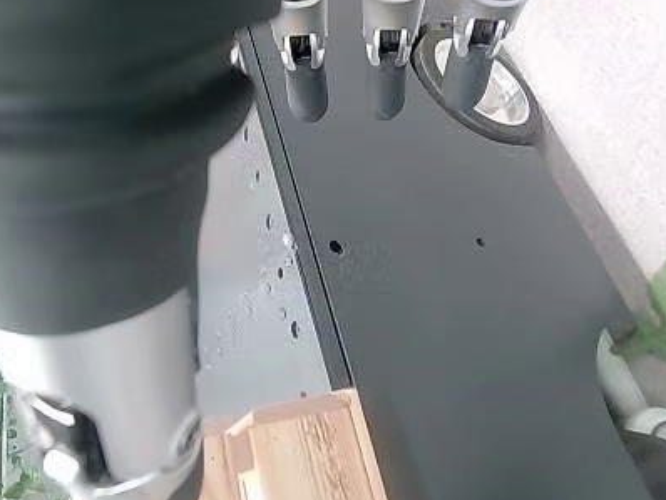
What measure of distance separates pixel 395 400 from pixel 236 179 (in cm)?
24.2

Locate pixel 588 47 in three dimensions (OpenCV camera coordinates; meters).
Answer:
(0.330, -0.263, 0.703)

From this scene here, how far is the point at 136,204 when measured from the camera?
0.059m

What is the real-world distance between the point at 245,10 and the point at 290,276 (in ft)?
1.061

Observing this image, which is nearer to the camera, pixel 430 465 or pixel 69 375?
pixel 69 375

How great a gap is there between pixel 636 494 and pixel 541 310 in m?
0.156

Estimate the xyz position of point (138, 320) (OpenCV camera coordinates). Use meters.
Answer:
(-0.024, 0.009, 0.066)

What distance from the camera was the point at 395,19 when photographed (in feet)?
0.496

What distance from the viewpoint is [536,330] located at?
47.1 cm

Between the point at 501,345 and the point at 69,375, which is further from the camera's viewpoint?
the point at 501,345

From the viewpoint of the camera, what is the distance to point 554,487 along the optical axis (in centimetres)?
38.3

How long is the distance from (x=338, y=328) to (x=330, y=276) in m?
0.040

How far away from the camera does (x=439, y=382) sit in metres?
0.380

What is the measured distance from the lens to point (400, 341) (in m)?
0.380

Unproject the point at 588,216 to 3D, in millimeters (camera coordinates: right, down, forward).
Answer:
(326, -43, 696)

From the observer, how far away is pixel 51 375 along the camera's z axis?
66 millimetres

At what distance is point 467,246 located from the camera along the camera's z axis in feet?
1.592

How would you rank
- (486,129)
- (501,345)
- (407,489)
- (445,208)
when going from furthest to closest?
(486,129) → (445,208) → (501,345) → (407,489)

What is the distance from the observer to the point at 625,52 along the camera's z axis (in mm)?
662

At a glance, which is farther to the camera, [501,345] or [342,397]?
[501,345]

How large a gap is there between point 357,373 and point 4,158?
12.27 inches

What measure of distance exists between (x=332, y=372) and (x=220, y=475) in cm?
9.4

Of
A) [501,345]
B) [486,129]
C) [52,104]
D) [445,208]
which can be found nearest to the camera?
[52,104]
